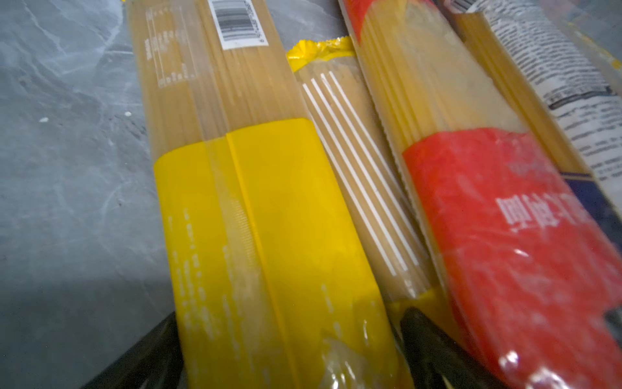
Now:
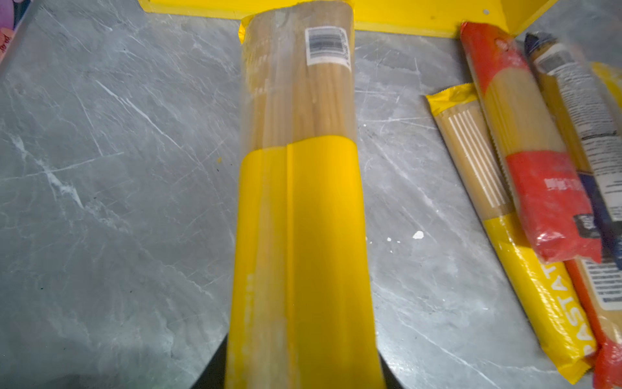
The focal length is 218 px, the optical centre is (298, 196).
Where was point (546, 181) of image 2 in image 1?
[502, 205]
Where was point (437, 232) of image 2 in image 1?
hidden
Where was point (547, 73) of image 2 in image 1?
[466, 11]
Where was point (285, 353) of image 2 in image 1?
moved
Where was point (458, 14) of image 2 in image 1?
out of view
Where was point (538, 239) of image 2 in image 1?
out of view
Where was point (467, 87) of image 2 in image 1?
[341, 42]
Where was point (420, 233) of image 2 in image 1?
hidden
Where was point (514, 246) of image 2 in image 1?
hidden
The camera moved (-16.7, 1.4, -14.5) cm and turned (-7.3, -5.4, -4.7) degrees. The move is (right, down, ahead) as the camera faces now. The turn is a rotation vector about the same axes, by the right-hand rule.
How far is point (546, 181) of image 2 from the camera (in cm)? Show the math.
Match in image 1: (502, 205)
Lens distortion: small
With the camera's turn undone = (502, 205) rotated by (7.3, 5.4, 4.7) degrees = (543, 196)
Parallax in y = 196 - 181 = 15 px
Pixels from centre = 196 - 196 = 0 px
Depth = (focal length × move down - pixels from centre × move ahead) / parallax = (218 × 1.4 - 0 × (-14.5)) / 15 = (305.2 - 0) / 15 = 305.2 / 15 = 20.3 cm
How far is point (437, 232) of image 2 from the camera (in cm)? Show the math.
Match in image 1: hidden, so can't triangulate
Depth ≈ 25.2 cm
